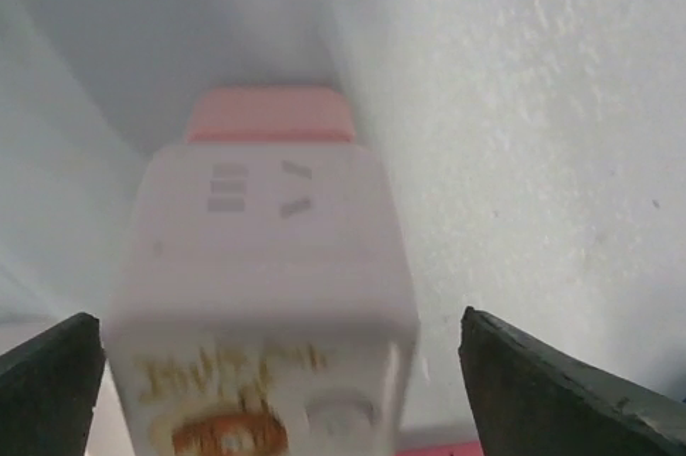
| TCP lateral offset to the small white cube adapter at pixel (x=262, y=320) | left: 0.1 inches |
